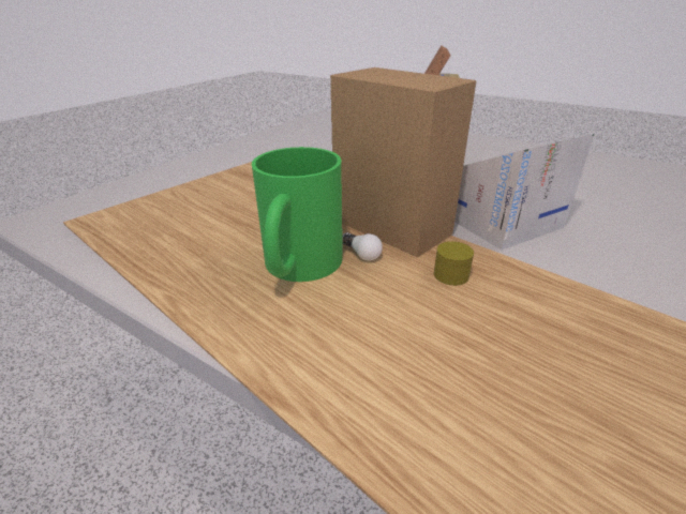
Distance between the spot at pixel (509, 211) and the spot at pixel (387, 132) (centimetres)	12.7
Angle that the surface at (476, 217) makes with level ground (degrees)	90
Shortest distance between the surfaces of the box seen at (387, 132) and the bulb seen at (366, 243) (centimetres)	1.8
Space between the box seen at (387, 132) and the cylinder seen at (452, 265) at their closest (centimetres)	2.1
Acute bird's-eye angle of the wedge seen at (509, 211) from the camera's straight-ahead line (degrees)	28
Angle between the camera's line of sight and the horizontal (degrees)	33
